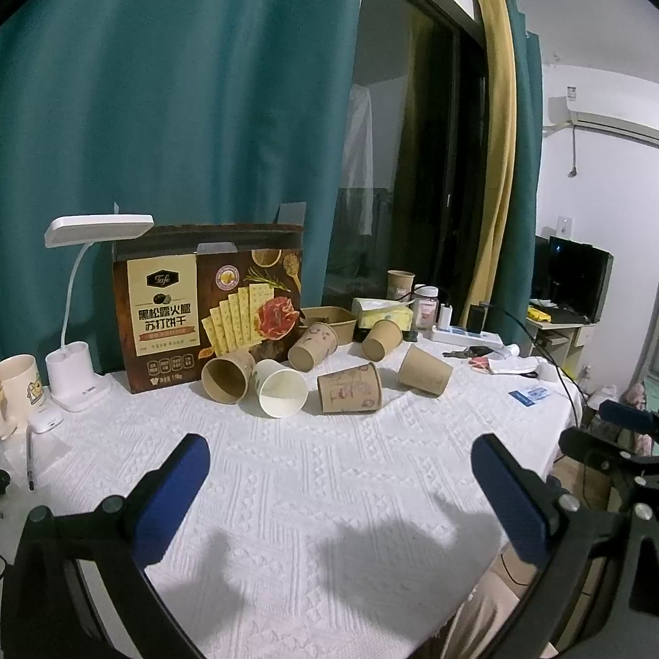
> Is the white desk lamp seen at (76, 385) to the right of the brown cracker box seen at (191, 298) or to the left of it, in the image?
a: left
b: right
a: left
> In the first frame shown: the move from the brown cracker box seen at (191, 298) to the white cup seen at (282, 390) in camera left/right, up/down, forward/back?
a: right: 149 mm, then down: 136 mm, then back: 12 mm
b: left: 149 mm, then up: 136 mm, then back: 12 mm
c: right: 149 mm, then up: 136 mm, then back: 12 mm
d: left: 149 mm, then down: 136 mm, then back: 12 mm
a: right: 149 mm, then down: 136 mm, then back: 12 mm
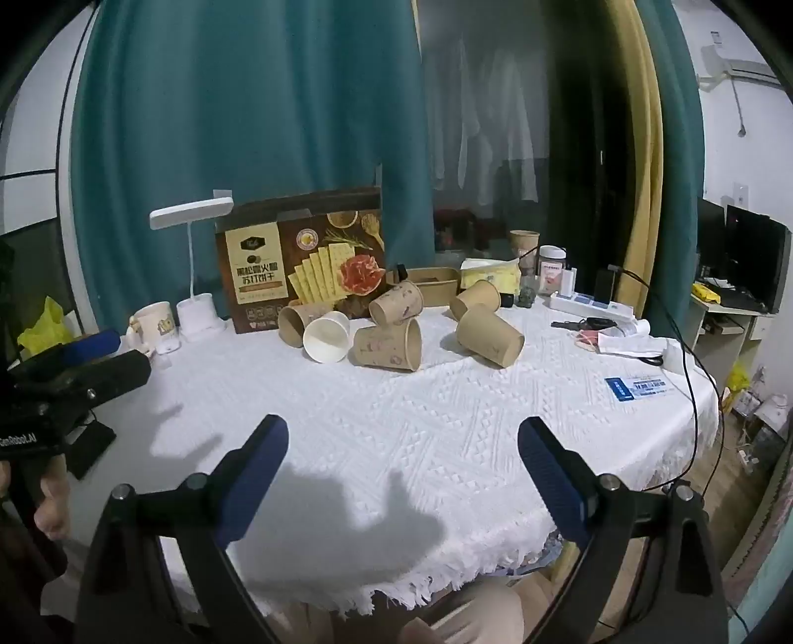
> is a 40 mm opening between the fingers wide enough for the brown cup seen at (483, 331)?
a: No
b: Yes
a: No
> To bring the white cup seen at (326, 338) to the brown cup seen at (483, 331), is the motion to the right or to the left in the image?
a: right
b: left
a: right
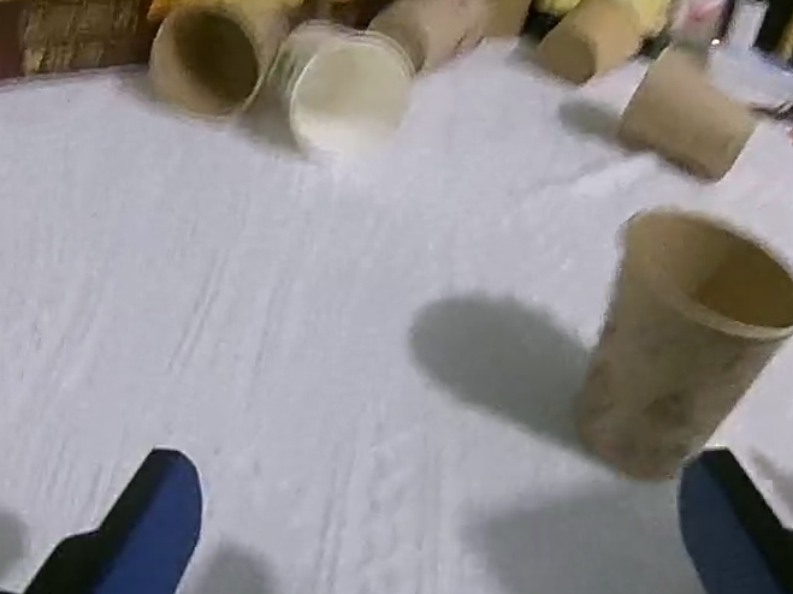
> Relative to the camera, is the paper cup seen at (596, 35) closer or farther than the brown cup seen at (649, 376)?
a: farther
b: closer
a: farther
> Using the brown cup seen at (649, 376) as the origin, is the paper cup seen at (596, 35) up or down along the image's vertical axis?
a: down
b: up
b: up
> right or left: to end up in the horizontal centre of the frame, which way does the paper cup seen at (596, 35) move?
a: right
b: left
b: left
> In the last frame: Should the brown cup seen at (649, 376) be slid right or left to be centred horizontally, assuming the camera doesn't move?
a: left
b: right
a: left
